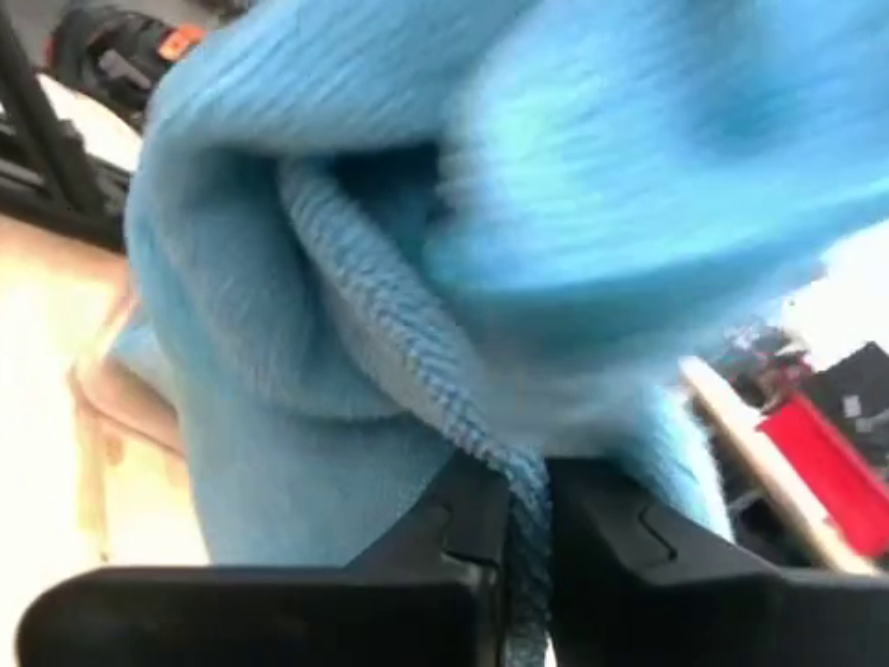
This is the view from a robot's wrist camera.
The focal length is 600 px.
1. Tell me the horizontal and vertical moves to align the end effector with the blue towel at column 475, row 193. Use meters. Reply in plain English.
The offset is 0.009 m to the left and 0.046 m up.
